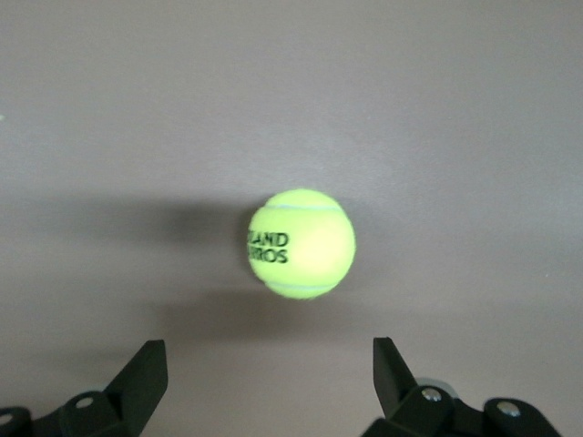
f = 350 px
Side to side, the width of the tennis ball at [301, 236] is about 2.5 in.
